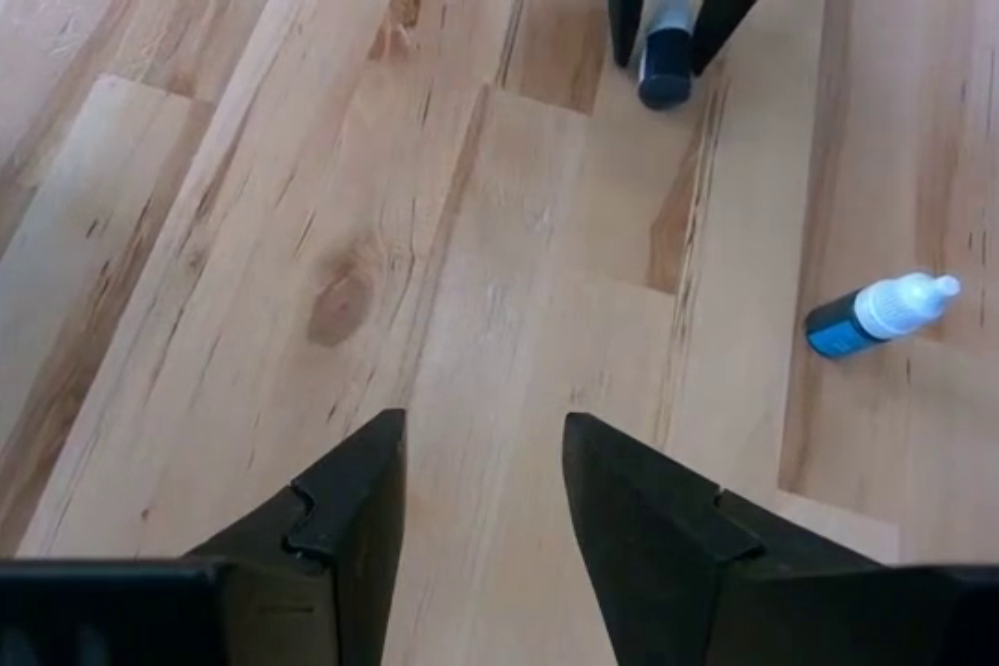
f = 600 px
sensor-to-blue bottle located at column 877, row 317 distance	18.4 centimetres
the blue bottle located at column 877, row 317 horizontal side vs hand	right
